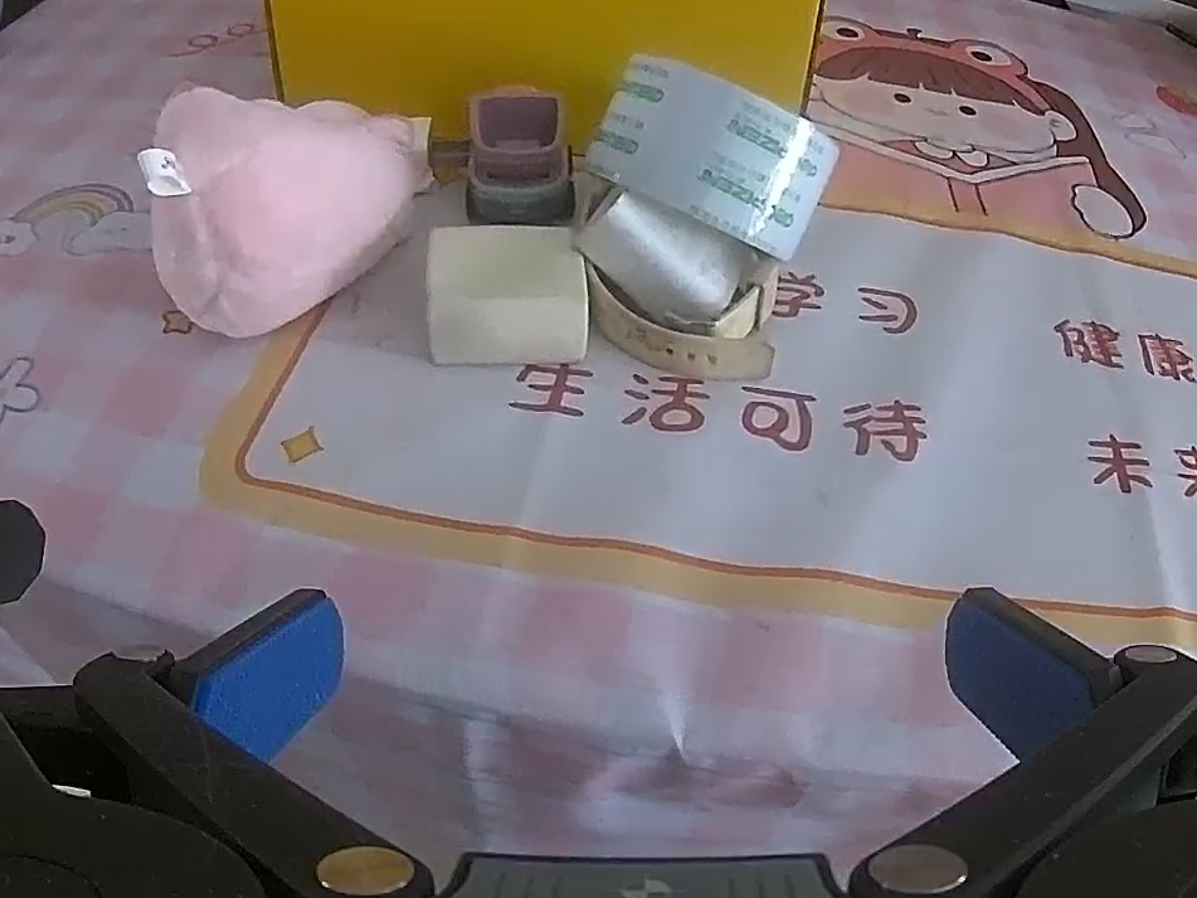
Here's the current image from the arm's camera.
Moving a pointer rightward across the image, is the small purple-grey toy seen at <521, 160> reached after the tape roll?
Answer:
no
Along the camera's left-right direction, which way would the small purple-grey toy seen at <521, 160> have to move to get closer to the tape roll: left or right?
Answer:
right
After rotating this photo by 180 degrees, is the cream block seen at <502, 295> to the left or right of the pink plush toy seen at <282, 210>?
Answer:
left
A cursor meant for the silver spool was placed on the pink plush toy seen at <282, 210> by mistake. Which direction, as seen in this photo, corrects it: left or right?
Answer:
right
